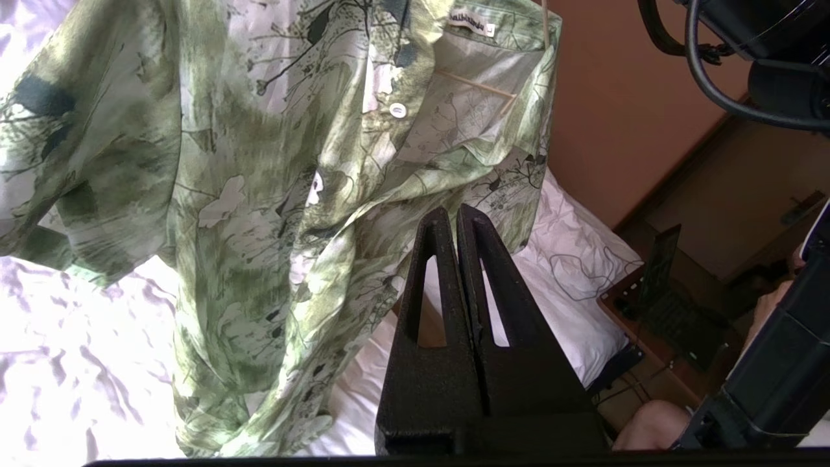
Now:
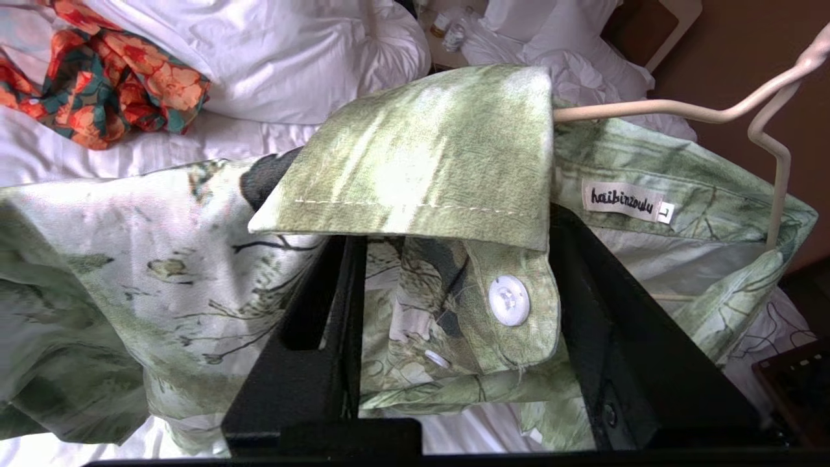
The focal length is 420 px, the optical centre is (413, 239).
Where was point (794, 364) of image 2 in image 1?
[626, 290]
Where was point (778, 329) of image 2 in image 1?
[615, 267]
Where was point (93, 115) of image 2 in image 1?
out of view
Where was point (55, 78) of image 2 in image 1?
out of view
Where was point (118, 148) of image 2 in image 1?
out of view
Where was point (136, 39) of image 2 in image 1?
out of view
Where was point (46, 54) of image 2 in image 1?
out of view
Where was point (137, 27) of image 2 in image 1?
out of view
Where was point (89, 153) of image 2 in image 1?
out of view
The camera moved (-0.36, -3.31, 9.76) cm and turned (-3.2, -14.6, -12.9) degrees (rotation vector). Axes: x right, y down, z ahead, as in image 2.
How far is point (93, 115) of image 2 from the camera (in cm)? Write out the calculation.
Same point in image 1: out of view, so can't triangulate
Depth ≈ 69.9 cm
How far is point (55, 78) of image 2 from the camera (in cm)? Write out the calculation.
Same point in image 1: out of view, so can't triangulate
Depth ≈ 68.8 cm
